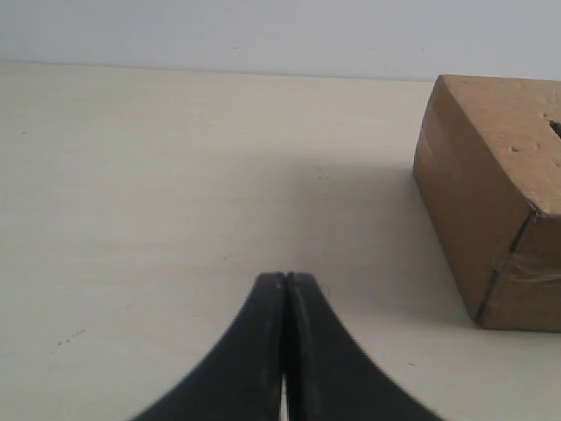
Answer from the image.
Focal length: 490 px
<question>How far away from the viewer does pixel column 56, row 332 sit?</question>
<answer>0.306 m</answer>
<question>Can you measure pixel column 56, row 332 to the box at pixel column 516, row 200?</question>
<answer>0.275 m</answer>
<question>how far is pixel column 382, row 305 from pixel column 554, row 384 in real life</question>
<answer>0.107 m</answer>
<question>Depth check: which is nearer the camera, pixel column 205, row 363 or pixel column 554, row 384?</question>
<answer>Pixel column 205, row 363</answer>
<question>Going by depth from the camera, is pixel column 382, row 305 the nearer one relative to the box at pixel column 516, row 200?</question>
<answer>Nope</answer>
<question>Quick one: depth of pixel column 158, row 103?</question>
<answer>0.550 m</answer>
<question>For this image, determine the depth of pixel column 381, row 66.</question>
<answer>0.639 m</answer>
